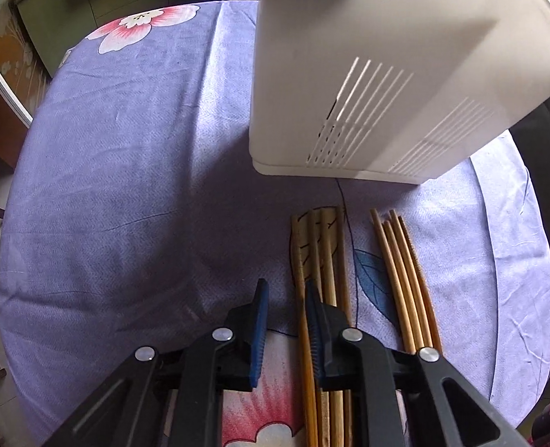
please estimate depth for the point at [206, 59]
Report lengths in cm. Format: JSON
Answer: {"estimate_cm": 17.9}
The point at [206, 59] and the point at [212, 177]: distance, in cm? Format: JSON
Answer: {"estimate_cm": 12.0}
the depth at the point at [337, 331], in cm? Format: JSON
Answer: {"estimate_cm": 8.2}
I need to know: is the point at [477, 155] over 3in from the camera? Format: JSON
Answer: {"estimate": true}
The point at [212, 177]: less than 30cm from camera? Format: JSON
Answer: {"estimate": true}
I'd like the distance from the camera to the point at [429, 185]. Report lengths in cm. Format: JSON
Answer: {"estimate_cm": 17.2}
